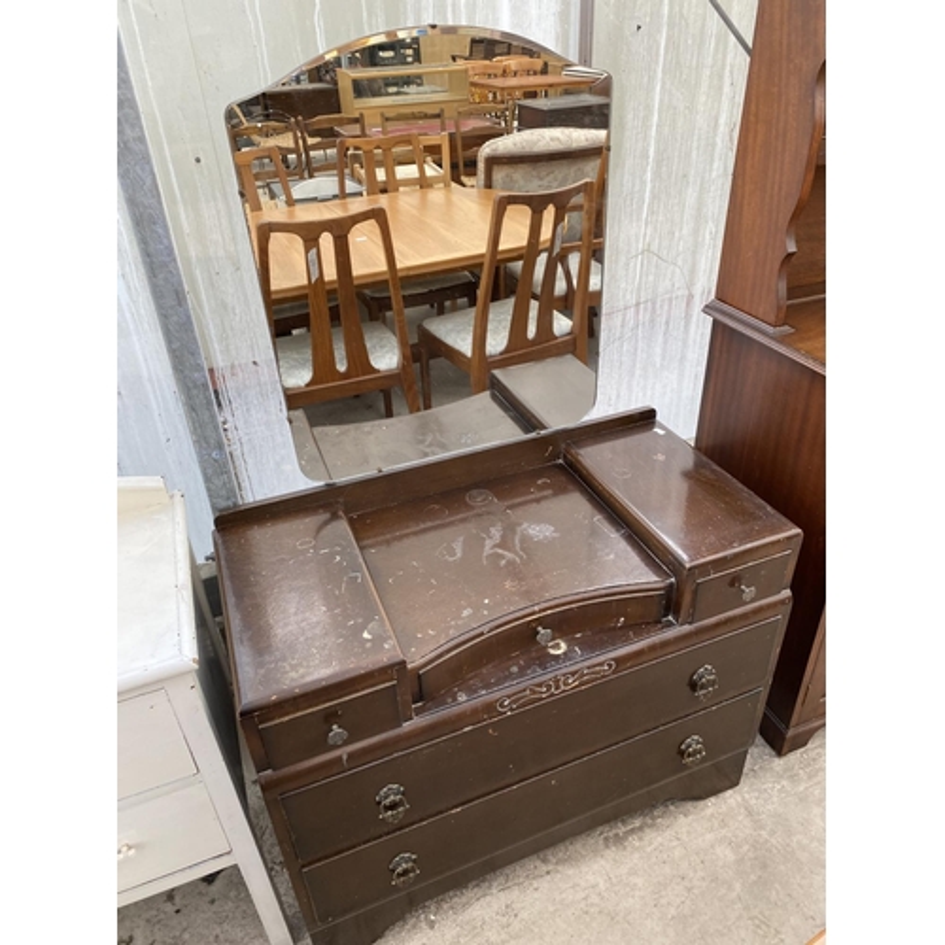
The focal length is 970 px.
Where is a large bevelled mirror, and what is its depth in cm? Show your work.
Position in the image: (422, 223)
Edges: (369, 469), (452, 27)
Span in pixels = √((452 − 369)² + (469 − 27)²) = 450 px
Physical span ≈ 82.0 cm
Depth = focal length × physical span ÷ span in pixels = 970 × 82.0 ÷ 450 = 176.8 cm
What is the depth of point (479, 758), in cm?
172.4
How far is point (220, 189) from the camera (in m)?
1.68
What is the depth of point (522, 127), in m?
1.78
